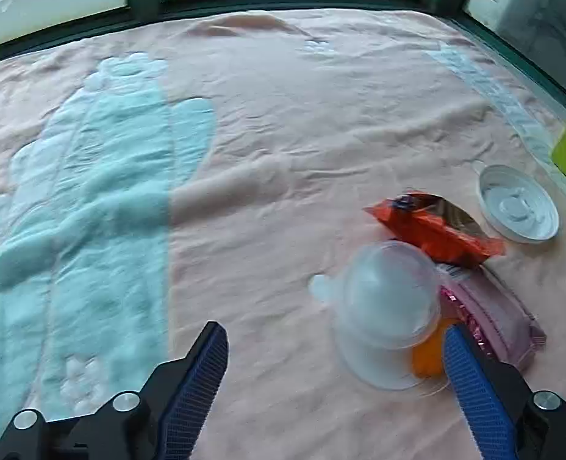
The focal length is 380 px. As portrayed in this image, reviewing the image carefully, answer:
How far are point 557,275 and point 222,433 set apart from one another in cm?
30.9

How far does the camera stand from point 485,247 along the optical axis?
221 mm

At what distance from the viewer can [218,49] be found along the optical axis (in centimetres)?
42.9

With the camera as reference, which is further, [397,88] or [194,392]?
[397,88]

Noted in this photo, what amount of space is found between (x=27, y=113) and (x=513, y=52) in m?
0.835

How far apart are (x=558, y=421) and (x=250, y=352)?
18.0 cm

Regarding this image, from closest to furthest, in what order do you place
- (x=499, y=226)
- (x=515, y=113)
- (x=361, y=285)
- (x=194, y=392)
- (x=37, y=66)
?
1. (x=194, y=392)
2. (x=361, y=285)
3. (x=499, y=226)
4. (x=37, y=66)
5. (x=515, y=113)

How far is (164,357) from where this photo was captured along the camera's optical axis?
0.680ft

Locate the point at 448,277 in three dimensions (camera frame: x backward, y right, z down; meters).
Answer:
(-0.227, 0.108, 0.031)

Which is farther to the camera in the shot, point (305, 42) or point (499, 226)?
point (305, 42)

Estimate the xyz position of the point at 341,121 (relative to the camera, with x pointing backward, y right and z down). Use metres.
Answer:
(-0.364, 0.057, -0.109)

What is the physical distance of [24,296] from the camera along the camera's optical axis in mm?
214

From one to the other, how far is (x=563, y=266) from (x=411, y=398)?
0.215 meters

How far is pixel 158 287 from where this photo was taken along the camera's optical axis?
0.234 m

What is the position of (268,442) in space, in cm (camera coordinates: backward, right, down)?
(-18.4, -1.1, 11.7)

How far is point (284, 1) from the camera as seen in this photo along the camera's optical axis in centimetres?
55.7

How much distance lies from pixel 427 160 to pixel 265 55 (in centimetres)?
23.8

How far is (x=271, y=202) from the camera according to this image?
28.8 centimetres

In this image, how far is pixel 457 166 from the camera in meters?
0.347

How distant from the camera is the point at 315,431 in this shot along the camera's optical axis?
190mm

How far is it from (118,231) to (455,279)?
0.236 m

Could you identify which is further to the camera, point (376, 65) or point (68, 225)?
point (376, 65)

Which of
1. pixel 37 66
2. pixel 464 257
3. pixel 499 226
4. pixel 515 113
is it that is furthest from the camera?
pixel 515 113
